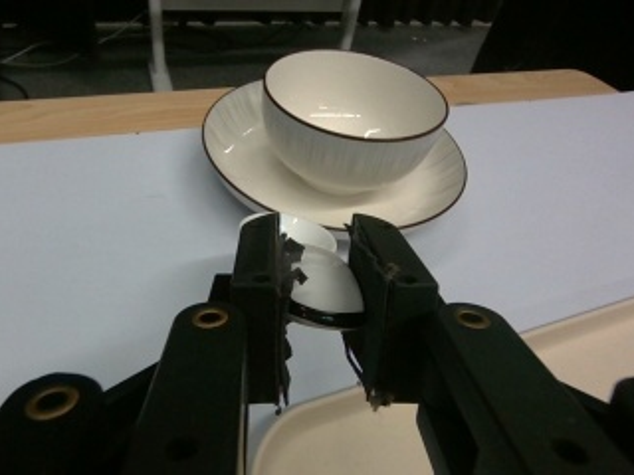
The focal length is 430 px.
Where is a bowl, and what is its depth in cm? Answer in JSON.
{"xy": [355, 113], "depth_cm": 31.1}
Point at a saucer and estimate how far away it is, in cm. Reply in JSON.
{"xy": [258, 181], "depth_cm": 29.5}
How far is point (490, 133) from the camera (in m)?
0.389
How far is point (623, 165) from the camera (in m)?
0.378
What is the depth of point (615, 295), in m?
0.269
